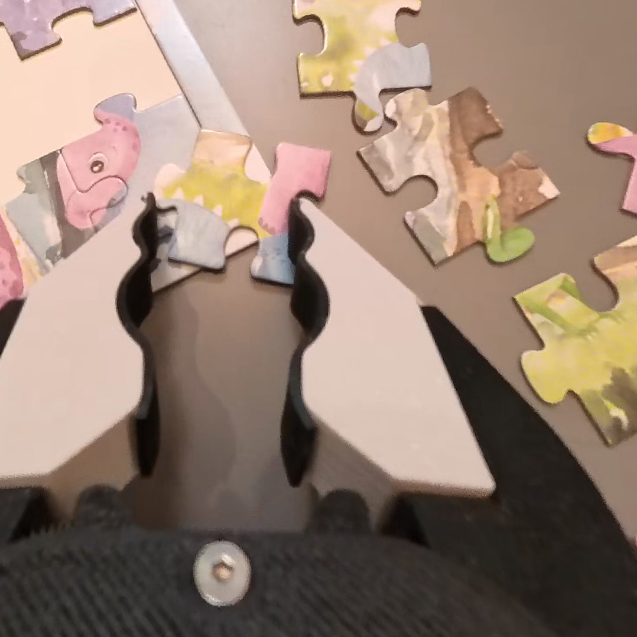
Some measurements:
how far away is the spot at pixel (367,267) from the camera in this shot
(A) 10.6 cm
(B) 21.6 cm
(A) 10.6 cm
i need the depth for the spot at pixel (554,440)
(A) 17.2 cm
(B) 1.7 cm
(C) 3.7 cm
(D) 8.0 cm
(D) 8.0 cm
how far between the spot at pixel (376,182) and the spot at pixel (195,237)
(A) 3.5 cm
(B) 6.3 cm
(B) 6.3 cm
